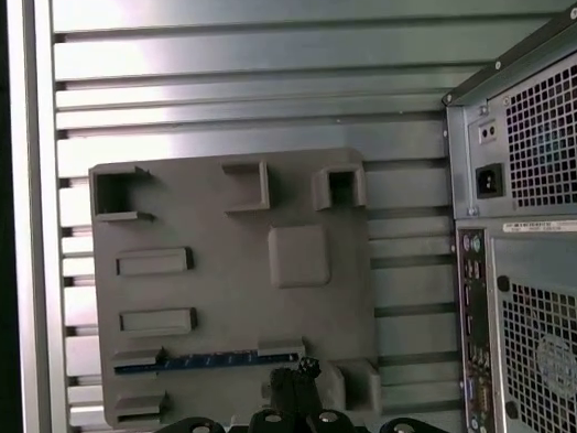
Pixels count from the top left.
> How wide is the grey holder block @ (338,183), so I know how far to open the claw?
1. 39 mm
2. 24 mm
1. 39 mm
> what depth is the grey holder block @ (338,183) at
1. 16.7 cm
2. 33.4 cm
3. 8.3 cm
2. 33.4 cm
